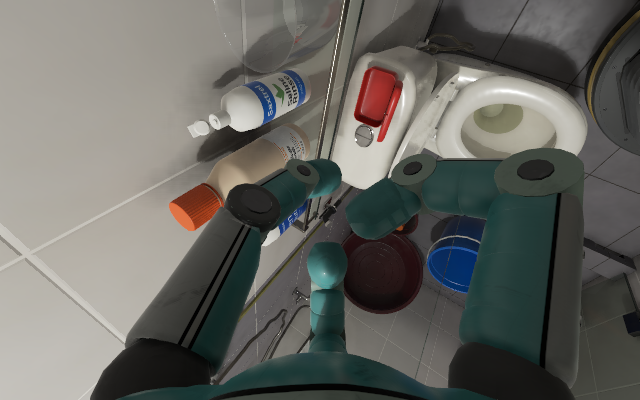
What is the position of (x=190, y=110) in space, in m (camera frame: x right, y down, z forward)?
(-0.162, -0.112, 0.325)

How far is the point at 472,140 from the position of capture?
3.506 feet

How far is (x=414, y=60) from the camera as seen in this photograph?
0.723 meters

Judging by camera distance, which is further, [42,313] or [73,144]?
[42,313]

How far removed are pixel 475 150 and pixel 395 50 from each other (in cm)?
55.2

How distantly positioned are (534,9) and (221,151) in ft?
4.246

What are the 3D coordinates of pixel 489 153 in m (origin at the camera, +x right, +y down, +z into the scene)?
(0.684, -0.188, 1.046)

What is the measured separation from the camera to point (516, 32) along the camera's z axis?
3.406ft

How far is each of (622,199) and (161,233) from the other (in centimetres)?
175.0

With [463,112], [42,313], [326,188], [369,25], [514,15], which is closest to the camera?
[326,188]

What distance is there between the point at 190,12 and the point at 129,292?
379 mm

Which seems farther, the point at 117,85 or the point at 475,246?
the point at 475,246

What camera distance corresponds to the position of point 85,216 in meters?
0.277

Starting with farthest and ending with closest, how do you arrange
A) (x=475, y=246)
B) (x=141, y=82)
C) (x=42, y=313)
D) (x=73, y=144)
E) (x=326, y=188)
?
(x=475, y=246) → (x=42, y=313) → (x=141, y=82) → (x=73, y=144) → (x=326, y=188)

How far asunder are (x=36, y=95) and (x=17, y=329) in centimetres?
24.8

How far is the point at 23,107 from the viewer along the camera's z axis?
0.652 feet

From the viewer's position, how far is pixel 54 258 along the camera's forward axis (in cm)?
27.0

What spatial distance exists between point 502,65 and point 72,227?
147.4cm

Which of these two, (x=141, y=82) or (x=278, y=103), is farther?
(x=278, y=103)

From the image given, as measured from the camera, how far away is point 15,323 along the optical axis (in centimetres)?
26.7

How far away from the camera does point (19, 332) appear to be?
0.275 meters

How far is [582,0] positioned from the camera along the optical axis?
90.9cm

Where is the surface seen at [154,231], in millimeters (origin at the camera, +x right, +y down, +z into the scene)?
(-235, 45, 367)
